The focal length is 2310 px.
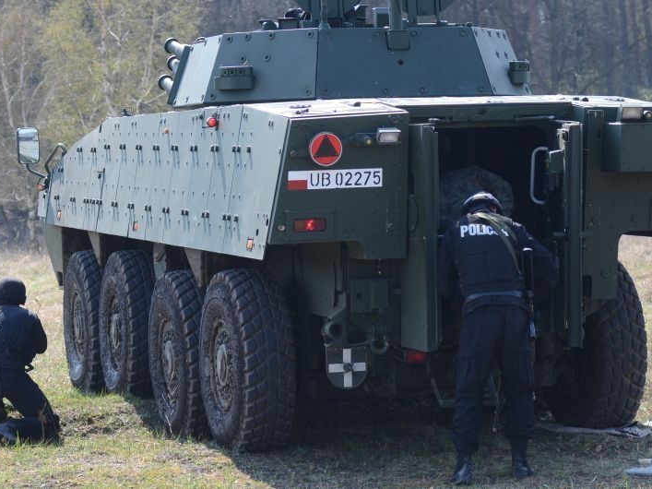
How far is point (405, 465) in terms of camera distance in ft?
42.3

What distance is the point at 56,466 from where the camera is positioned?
1289cm

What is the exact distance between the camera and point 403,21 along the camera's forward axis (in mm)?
15883

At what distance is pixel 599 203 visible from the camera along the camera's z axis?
1253cm

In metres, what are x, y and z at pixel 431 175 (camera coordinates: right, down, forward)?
(0.54, -0.35, 11.90)

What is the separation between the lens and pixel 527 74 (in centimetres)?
1621

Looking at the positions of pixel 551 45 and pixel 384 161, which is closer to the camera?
pixel 384 161

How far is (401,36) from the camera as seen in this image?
15.5 meters

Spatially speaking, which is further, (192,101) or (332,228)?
(192,101)

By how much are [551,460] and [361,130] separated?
91.2 inches

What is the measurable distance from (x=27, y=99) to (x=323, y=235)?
139 feet

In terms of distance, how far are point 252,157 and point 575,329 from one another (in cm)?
199

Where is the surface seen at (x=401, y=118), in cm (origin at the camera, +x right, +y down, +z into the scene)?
(39, -65, 1196)

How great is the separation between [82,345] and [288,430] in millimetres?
6760

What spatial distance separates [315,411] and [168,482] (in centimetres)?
423

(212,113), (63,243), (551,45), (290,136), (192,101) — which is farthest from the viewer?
(551,45)

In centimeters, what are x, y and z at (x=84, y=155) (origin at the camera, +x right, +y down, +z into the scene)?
(-197, -73, 1885)

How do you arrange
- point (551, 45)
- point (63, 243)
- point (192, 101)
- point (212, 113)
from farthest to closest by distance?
point (551, 45)
point (63, 243)
point (192, 101)
point (212, 113)

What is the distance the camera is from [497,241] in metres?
11.7

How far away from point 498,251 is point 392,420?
4.14 metres

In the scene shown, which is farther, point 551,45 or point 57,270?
point 551,45

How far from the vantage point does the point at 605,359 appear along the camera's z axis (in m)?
13.7

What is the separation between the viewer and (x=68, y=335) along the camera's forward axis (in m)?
20.1
